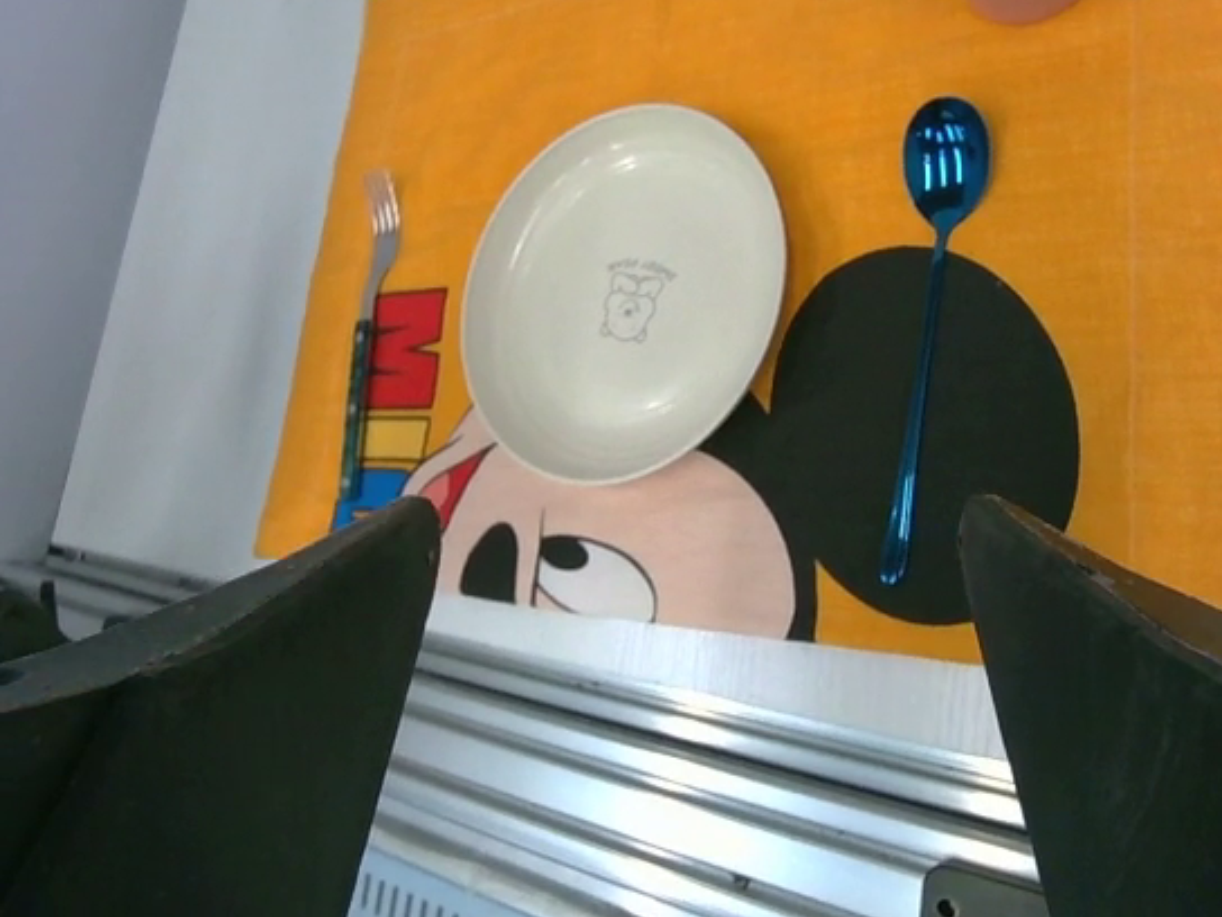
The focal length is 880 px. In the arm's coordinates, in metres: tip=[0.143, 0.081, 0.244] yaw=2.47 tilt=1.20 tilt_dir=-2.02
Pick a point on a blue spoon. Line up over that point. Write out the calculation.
Blue spoon: at (946, 142)
Where the gripper would land: (995, 579)
Offset right in the image ≈ -0.001 m
Offset up in the image ≈ 0.180 m
Image right, in the arm's axes = (cos(yaw), sin(yaw)) = (cos(2.47), sin(2.47)) = (-0.783, 0.622)
Image up, in the arm's axes = (-sin(yaw), cos(yaw)) = (-0.622, -0.783)
Move = offset right · image right + offset up · image up = -0.001 · (-0.783, 0.622) + 0.180 · (-0.622, -0.783) = (-0.111, -0.142) m
Target = tip + move = (0.143, 0.081) + (-0.111, -0.142) = (0.032, -0.061) m
Length of the move = √((-0.111)² + (-0.142)²) = 0.180 m
Already lined up (within 0.02 m)? 0.180 ≥ 0.02, so no
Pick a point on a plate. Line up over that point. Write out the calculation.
Plate: at (625, 273)
Where the gripper would land: (995, 579)
Offset right in the image ≈ -0.178 m
Offset up in the image ≈ 0.163 m
Image right, in the arm's axes = (cos(yaw), sin(yaw)) = (cos(2.47), sin(2.47)) = (-0.783, 0.622)
Image up, in the arm's axes = (-sin(yaw), cos(yaw)) = (-0.622, -0.783)
Move = offset right · image right + offset up · image up = -0.178 · (-0.783, 0.622) + 0.163 · (-0.622, -0.783) = (0.038, -0.238) m
Target = tip + move = (0.143, 0.081) + (0.038, -0.238) = (0.181, -0.157) m
Length of the move = √(0.038² + (-0.238)²) = 0.241 m
Already lined up (within 0.02 m)? 0.241 ≥ 0.02, so no
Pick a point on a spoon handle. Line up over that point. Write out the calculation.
Spoon handle: at (901, 513)
Where the gripper would land: (995, 579)
Offset right in the image ≈ -0.037 m
Offset up in the image ≈ 0.028 m
Image right, in the arm's axes = (cos(yaw), sin(yaw)) = (cos(2.47), sin(2.47)) = (-0.783, 0.622)
Image up, in the arm's axes = (-sin(yaw), cos(yaw)) = (-0.622, -0.783)
Move = offset right · image right + offset up · image up = -0.037 · (-0.783, 0.622) + 0.028 · (-0.622, -0.783) = (0.012, -0.045) m
Target = tip + move = (0.143, 0.081) + (0.012, -0.045) = (0.155, 0.036) m
Length of the move = √(0.012² + (-0.045)²) = 0.047 m
Already lined up (within 0.02 m)? 0.047 ≥ 0.02, so no
